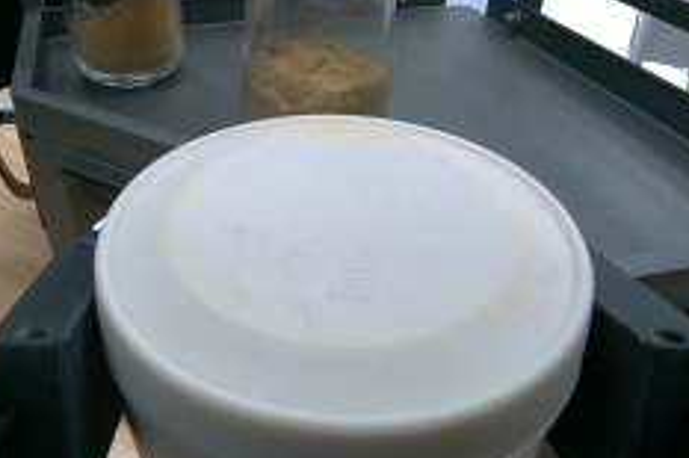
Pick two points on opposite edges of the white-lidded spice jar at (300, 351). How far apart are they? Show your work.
Physical size ≈ 4.9 cm
Edges: (107, 351), (581, 351)
Size in pixels = 581 − 107 = 474 px
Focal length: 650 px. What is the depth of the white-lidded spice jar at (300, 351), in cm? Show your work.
Distance from the camera = focal length × physical size / size in pixels = 650 × 4.9 / 474 = 6.7 cm
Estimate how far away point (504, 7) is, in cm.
39.2
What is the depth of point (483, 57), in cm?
35.0
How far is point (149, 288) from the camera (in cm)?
7.0
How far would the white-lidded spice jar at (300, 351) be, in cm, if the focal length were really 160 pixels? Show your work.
Distance from the camera = focal length × physical size / size in pixels = 160 × 4.9 / 474 = 1.7 cm
